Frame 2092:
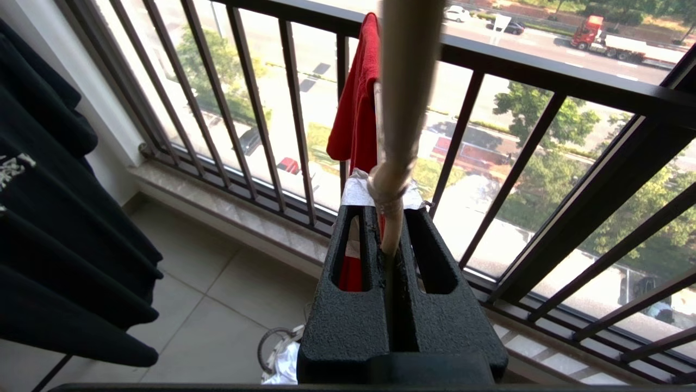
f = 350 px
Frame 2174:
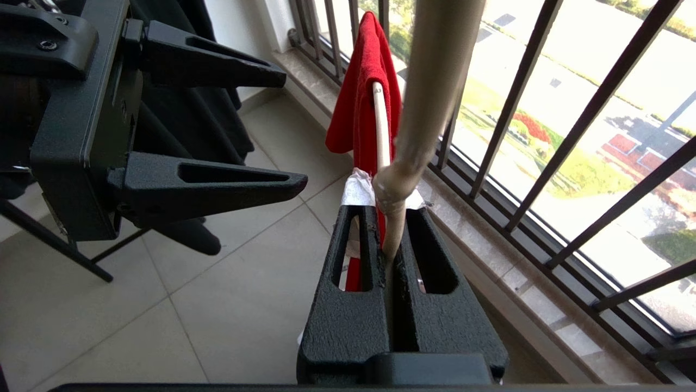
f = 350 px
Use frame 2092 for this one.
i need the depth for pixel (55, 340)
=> 23.9 inches
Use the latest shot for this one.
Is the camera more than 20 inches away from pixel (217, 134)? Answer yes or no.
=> yes
